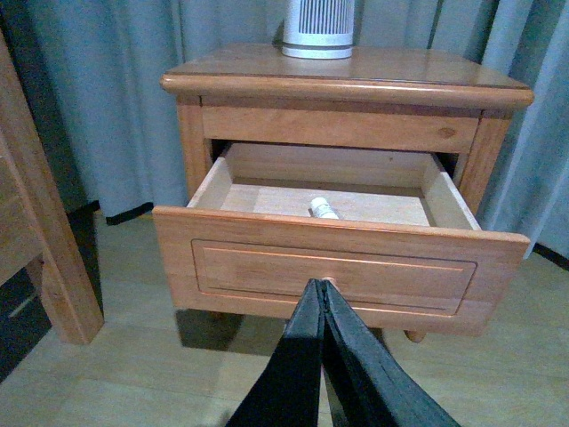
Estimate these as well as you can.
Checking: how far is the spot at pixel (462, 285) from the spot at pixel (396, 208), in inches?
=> 8.1 inches
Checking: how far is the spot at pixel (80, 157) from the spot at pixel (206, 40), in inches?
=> 18.9 inches
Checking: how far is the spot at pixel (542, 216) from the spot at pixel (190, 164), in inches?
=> 31.1 inches
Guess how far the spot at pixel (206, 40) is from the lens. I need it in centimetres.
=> 75.4 centimetres
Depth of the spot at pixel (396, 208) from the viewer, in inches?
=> 22.1 inches
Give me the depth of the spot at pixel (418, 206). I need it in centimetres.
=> 56.4 centimetres
